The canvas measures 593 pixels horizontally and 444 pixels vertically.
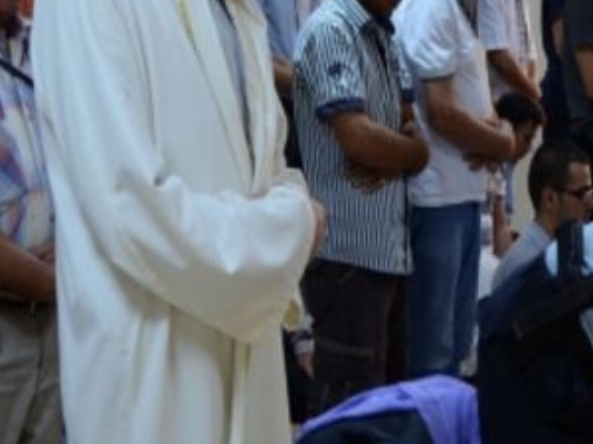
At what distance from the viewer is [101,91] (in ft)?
5.18

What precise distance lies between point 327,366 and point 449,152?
0.66 metres

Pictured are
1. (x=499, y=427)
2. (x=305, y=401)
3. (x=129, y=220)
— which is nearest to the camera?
(x=129, y=220)

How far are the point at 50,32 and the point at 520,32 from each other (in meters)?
4.17

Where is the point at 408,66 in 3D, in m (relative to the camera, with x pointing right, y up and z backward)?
(0.29, 0.40, -3.84)

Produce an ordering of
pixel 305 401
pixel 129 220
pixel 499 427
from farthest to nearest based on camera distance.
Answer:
pixel 305 401 > pixel 499 427 > pixel 129 220

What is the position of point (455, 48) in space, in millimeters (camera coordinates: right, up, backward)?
(407, 446, -3802)

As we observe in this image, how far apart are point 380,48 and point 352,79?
15 centimetres

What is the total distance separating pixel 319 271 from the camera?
3554mm

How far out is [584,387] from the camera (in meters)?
2.03

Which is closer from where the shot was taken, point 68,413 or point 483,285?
point 68,413

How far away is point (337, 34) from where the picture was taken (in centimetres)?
343

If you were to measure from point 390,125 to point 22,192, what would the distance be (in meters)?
1.36

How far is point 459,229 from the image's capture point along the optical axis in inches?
150

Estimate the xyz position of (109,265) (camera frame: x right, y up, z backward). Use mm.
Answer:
(-204, -48, -1607)

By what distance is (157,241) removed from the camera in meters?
1.54

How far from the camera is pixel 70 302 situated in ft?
5.35

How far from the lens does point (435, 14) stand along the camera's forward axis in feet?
12.4

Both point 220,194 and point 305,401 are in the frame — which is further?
point 305,401

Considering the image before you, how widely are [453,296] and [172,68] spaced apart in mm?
2336

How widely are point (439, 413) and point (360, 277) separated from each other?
3.62ft

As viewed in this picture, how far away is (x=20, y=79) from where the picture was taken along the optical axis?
2.40 metres

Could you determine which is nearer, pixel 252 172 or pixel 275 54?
pixel 252 172
